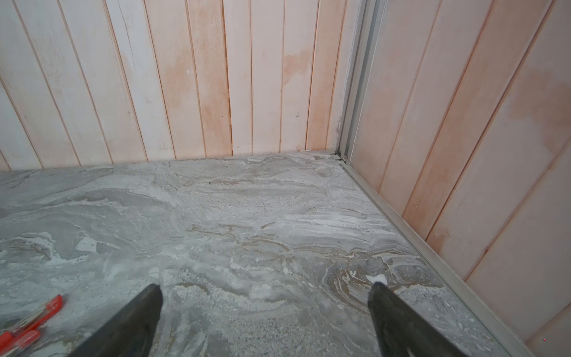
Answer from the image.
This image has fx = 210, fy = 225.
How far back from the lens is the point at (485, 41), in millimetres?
273 millimetres.

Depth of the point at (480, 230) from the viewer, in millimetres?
290 millimetres.

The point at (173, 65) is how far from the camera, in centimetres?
40.5 centimetres.

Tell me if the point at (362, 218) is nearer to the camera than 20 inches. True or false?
True.

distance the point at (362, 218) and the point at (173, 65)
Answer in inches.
17.4 inches.

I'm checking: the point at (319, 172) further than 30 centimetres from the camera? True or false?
True.

